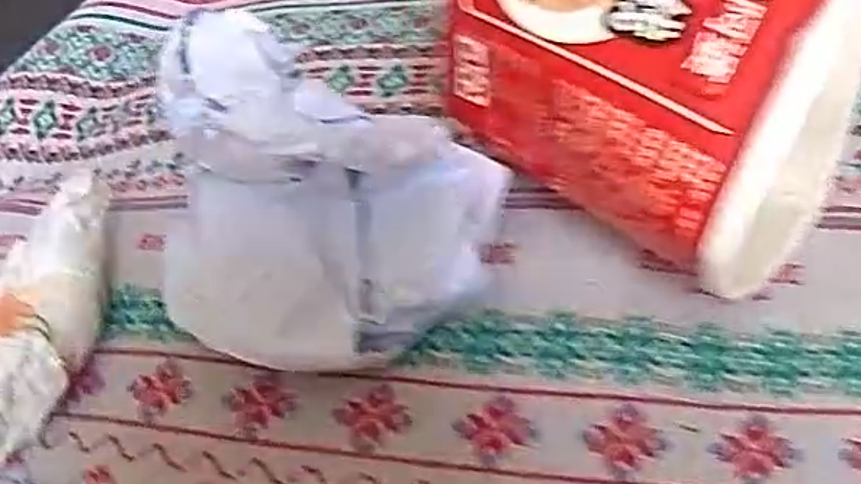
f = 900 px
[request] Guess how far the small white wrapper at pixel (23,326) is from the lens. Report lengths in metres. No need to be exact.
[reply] around 0.21 metres
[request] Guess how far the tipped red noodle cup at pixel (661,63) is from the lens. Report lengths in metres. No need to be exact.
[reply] around 0.17 metres
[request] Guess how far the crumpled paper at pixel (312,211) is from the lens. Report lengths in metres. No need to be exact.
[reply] around 0.20 metres
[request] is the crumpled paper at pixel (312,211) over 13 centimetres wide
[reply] no
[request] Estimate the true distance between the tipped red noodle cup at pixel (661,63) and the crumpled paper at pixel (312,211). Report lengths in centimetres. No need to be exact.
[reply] around 8 centimetres
